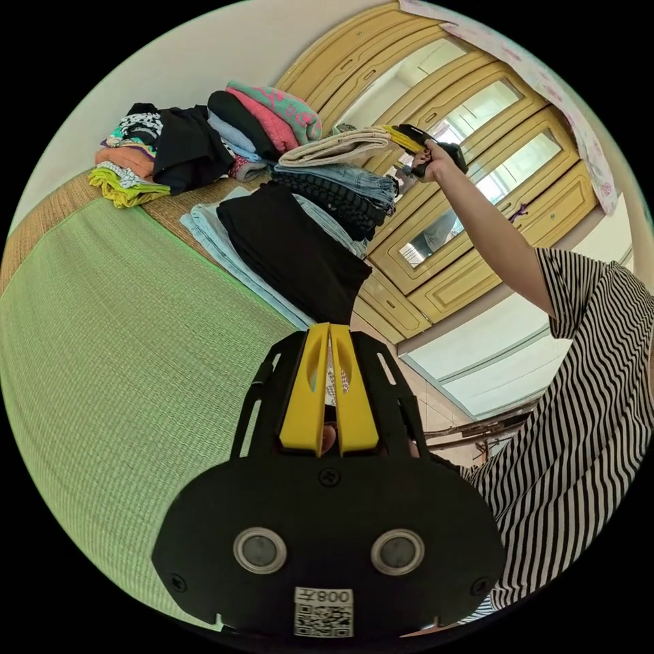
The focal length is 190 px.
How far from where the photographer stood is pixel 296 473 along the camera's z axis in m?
0.05

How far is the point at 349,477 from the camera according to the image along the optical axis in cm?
4.7

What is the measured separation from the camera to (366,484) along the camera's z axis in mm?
45

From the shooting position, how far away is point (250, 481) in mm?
44

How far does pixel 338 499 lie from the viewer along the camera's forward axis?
41 millimetres

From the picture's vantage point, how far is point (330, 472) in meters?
0.05

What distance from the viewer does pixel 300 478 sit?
0.05 metres
